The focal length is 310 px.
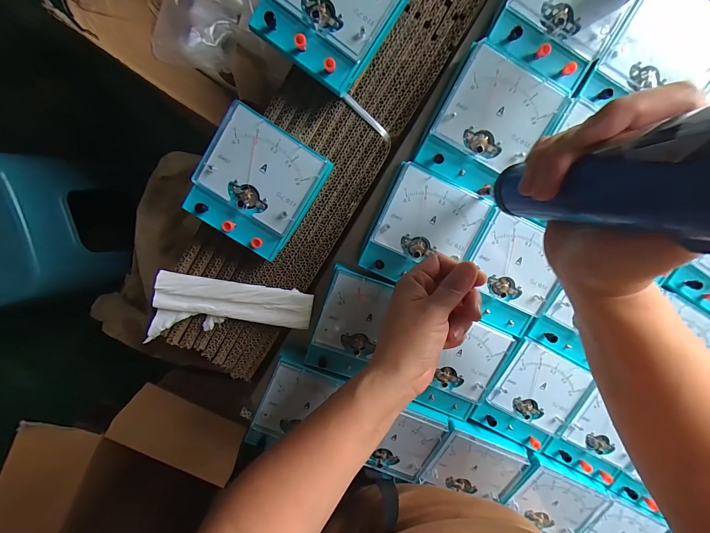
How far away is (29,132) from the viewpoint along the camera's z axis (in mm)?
730

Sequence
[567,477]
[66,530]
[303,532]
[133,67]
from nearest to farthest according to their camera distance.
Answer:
[303,532] → [567,477] → [133,67] → [66,530]

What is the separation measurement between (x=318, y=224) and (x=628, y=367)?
27.7 centimetres

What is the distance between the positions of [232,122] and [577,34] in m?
0.321

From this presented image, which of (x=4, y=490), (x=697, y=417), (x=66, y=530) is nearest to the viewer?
(x=697, y=417)

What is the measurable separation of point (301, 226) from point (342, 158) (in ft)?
0.272

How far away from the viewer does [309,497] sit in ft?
0.783

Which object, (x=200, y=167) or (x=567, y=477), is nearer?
(x=200, y=167)

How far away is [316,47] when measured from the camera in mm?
278

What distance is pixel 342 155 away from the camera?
0.323 m

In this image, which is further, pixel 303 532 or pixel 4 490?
pixel 4 490

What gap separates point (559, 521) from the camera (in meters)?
0.376

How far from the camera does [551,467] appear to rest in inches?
14.32

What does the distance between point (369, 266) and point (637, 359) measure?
21.4 cm

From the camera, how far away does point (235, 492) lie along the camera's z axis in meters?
0.247

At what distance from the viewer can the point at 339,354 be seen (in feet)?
1.100

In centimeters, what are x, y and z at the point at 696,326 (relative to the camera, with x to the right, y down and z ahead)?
(37.3, 6.5, 34.1)

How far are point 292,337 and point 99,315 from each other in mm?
754

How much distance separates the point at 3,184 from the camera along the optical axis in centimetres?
66.1

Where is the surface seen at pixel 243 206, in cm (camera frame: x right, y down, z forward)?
(-10.5, -5.6, 29.4)

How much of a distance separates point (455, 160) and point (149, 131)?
1290 millimetres

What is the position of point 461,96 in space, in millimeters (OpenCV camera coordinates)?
(97, -155, 285)

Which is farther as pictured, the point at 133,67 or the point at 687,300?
the point at 133,67
